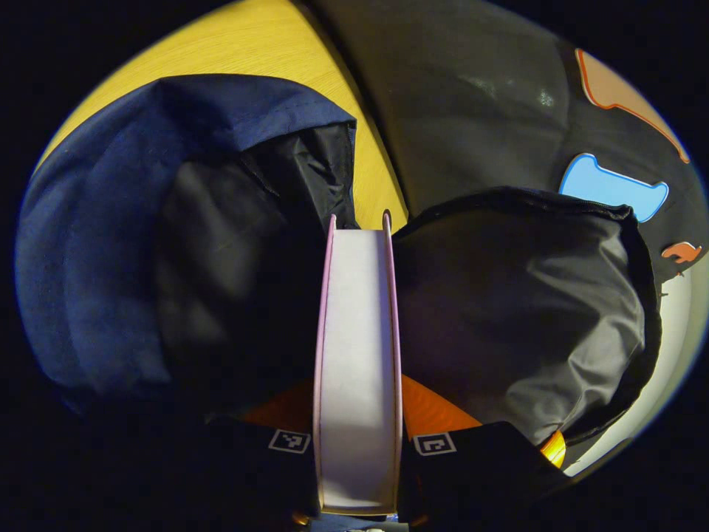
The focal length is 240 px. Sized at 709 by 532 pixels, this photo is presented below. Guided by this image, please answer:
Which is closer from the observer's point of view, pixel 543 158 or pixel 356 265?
pixel 356 265

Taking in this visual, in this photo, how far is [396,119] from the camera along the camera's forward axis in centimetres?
29.2

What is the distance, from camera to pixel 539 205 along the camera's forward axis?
0.107 meters

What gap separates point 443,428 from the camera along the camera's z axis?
0.229ft

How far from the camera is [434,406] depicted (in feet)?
0.290

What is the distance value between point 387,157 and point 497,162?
19.7 cm

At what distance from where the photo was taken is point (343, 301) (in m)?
0.101

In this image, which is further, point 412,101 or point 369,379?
point 412,101

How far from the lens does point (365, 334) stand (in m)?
0.093

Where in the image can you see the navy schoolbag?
(105, 237)

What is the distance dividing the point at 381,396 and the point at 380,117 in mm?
390

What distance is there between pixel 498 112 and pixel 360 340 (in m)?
0.352

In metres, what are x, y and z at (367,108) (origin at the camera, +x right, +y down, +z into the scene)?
(0.017, -0.269, 0.283)

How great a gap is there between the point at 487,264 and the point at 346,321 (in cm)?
10.0

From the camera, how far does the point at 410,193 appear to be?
1.576 ft

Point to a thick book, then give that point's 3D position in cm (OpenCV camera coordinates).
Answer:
(358, 355), at (0.1, 4.0, 8.8)

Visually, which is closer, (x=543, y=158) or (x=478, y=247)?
(x=478, y=247)

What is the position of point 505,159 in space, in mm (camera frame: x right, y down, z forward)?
(242, -199, 289)

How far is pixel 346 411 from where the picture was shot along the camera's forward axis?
0.250 feet
